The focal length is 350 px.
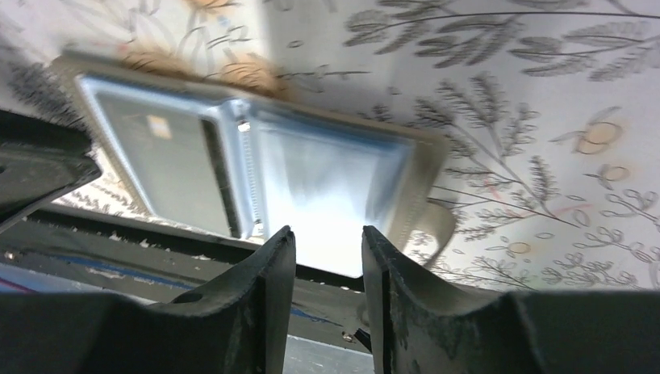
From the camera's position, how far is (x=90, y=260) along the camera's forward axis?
321mm

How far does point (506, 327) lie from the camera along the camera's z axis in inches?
1.42

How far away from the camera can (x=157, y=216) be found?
20.4 centimetres

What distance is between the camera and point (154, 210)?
0.20 m

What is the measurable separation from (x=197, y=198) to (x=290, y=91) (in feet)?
0.27

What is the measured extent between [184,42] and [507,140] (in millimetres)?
120

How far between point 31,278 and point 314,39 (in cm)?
48.6

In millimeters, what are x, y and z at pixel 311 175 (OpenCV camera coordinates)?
(-8, -5, 147)

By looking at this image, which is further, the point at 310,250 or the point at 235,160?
the point at 310,250

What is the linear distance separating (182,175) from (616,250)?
0.651 ft

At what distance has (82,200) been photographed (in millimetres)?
237

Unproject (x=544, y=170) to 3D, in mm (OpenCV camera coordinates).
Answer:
(79, -6, 128)

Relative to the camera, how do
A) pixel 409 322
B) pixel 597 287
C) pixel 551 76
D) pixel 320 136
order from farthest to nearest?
1. pixel 597 287
2. pixel 320 136
3. pixel 551 76
4. pixel 409 322

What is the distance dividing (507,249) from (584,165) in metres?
0.06

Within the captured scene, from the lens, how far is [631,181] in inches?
4.83

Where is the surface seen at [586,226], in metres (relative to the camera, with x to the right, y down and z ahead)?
(0.107, 0.016, 0.144)

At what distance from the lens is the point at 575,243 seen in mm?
152

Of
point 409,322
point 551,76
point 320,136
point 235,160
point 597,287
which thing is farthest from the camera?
point 597,287

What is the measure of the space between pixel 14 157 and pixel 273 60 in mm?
117

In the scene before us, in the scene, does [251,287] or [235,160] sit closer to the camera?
[251,287]

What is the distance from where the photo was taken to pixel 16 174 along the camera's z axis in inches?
5.81

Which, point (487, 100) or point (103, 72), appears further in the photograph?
point (103, 72)

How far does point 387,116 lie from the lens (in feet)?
0.42
